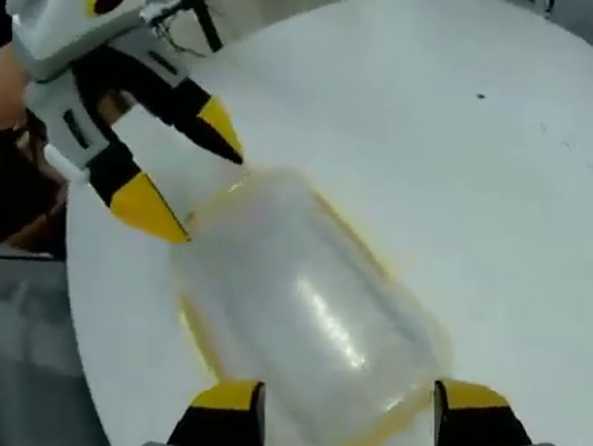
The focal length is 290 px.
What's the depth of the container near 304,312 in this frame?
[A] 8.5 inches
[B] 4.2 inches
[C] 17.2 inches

[A] 8.5 inches

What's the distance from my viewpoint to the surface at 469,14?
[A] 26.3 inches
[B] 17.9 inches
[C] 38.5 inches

[B] 17.9 inches

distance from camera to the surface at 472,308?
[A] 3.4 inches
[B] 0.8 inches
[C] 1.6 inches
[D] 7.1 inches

[D] 7.1 inches

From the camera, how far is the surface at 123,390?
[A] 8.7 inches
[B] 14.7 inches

[A] 8.7 inches

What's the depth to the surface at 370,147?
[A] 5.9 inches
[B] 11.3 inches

[B] 11.3 inches

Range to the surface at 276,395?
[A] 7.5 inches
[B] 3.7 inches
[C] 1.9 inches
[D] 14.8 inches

[A] 7.5 inches

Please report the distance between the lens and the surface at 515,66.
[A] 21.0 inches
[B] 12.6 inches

[B] 12.6 inches

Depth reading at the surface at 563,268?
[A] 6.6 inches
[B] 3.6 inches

[A] 6.6 inches

